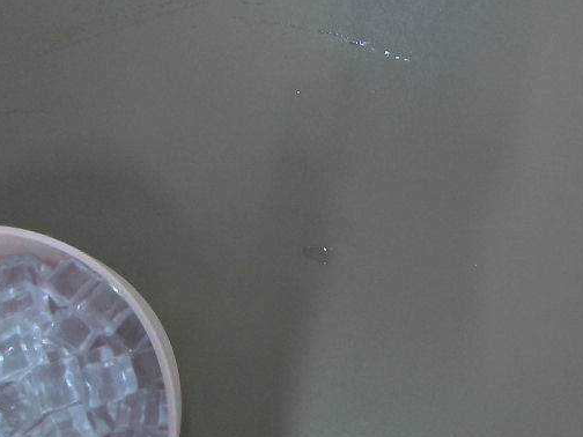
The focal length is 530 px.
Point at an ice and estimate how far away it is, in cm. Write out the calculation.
Pixel: (109, 378)
Edge pixels: (104, 360), (115, 400)
Span in pixels = √((115 - 104)² + (400 - 360)²) = 41 px
True span ≈ 2.3 cm
Distance = focal length × true span / span in pixels = 530 × 2.3 / 41 = 29.7 cm
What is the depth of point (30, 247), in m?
0.288
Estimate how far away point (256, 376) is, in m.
0.353
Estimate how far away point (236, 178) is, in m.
0.370
